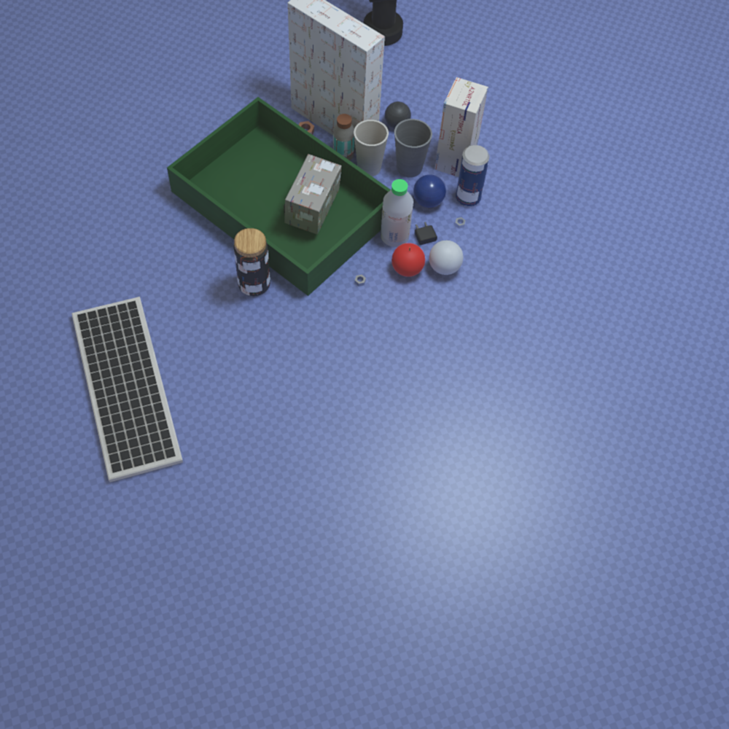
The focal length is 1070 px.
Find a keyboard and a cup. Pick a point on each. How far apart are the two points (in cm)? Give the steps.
Keyboard: pixel (126, 389), depth: about 193.4 cm
Cup: pixel (370, 145), depth: about 212.3 cm
Difference across the image: about 65.4 cm
Depth difference = 212.3 - 193.4 = 18.9 cm
Total distance = sqrt(difference across the image^2 + depth difference^2) = sqrt(65.4^2 + 18.9^2) = 68.1 cm
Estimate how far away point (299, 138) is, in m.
2.203
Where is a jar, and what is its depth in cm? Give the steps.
Pixel: (251, 262)
Edges: (236, 263), (268, 260)
Size in pixels = sqrt((268 - 236)^2 + (263 - 260)^2) = 32 px
Real size: about 6.0 cm
Depth = focal length * real size / size in pixels = 1070 * 6.0 / 32 = 200.6 cm
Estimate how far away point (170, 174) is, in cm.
212.7
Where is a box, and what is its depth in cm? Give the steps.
Pixel: (312, 194)
Edges: (296, 226), (327, 161)
Size in pixels = sqrt((327 - 296)^2 + (226 - 161)^2) = 72 px
Real size: about 14.2 cm
Depth = focal length * real size / size in pixels = 1070 * 14.2 / 72 = 211.0 cm
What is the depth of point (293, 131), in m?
2.202
